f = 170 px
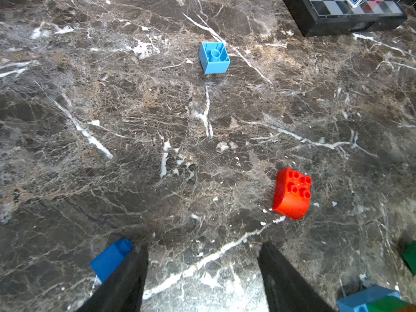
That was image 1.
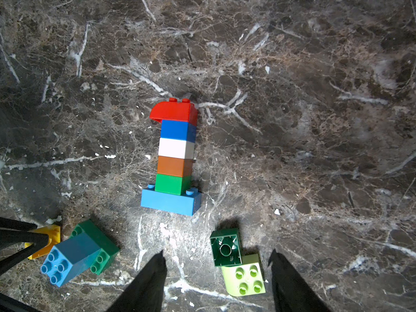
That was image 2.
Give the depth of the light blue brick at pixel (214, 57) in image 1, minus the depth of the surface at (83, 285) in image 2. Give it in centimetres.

-3.9 cm

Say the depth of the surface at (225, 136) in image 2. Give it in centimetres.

approx. 21.8 cm

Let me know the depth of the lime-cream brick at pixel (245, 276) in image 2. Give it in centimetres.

approx. 19.1 cm

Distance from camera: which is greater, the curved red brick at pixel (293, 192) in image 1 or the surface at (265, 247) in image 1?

the curved red brick at pixel (293, 192) in image 1

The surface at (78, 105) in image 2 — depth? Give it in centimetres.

approx. 26.8 cm

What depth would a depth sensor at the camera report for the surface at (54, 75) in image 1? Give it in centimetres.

approx. 18.5 cm

